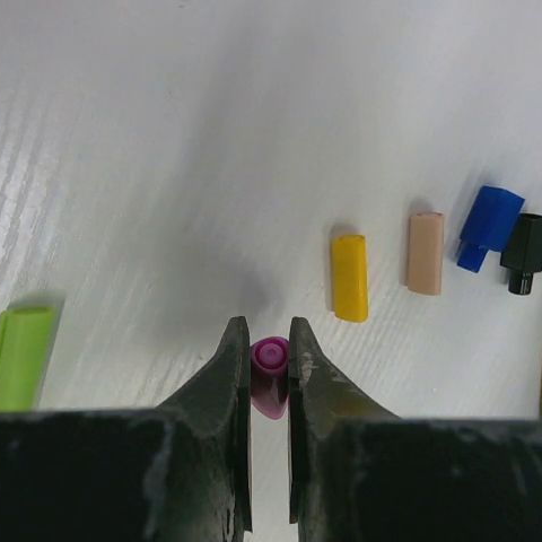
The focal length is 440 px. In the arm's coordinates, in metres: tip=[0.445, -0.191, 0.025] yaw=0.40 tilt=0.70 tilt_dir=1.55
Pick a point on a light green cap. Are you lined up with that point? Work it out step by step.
Light green cap: at (19, 352)
Going straight down, the gripper lands at: (263, 318)
Error right in the picture ≈ -0.075 m
Error up in the picture ≈ 0.002 m
Picture right, in the arm's axes = (cos(yaw), sin(yaw)) = (cos(0.40), sin(0.40)) = (0.921, 0.389)
Picture up, in the arm's axes = (-sin(yaw), cos(yaw)) = (-0.389, 0.921)
Move = error right * picture right + error up * picture up = -0.075 * (0.921, 0.389) + 0.002 * (-0.389, 0.921) = (-0.070, -0.027) m
Target = tip + move = (0.445, -0.191) + (-0.070, -0.027) = (0.375, -0.218) m
Distance to move = sqrt((-0.070)^2 + (-0.027)^2) = 0.075 m
Lined up (within 0.02 m)? 0.075 >= 0.02, so no
